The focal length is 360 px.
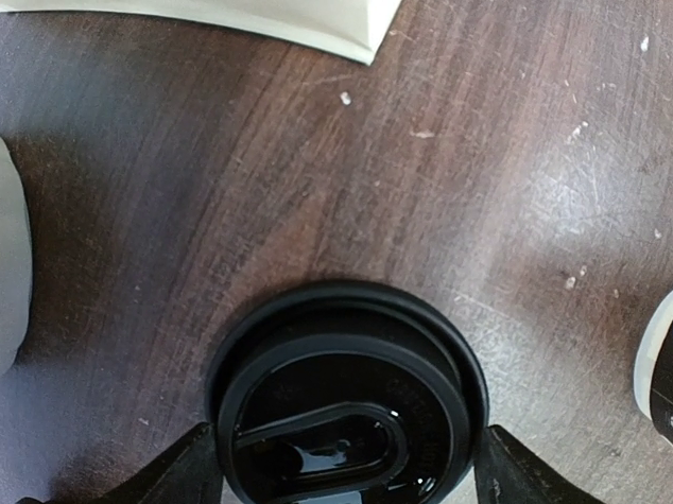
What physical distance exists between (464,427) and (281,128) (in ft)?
0.322

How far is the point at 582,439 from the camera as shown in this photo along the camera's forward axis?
0.328ft

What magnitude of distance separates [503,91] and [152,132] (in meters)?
0.114

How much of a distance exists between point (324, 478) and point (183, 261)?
0.078 meters

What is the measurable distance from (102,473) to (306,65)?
0.185m

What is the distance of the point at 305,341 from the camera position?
0.274 ft

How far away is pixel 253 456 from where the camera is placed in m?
0.088

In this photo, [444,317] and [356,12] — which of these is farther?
[444,317]

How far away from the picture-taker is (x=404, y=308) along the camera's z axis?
0.313 feet

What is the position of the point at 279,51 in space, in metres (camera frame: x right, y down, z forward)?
(-0.018, -0.063, 0.099)

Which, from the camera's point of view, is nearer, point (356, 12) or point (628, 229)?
point (356, 12)

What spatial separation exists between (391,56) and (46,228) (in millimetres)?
141

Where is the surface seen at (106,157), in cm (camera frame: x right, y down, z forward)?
(-8.1, -3.4, 10.6)

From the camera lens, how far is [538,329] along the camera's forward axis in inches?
3.90

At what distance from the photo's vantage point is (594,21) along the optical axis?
0.090 metres

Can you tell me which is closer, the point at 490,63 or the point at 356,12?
the point at 356,12

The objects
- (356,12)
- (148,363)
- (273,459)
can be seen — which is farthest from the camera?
(148,363)

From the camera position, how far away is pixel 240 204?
103 mm

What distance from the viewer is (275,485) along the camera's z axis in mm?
88

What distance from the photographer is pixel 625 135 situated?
0.092 metres

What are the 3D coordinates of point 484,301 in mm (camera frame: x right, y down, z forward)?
(44, 15, 100)

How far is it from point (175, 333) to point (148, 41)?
0.342 ft

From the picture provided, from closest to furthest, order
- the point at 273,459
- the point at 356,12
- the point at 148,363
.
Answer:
1. the point at 356,12
2. the point at 273,459
3. the point at 148,363
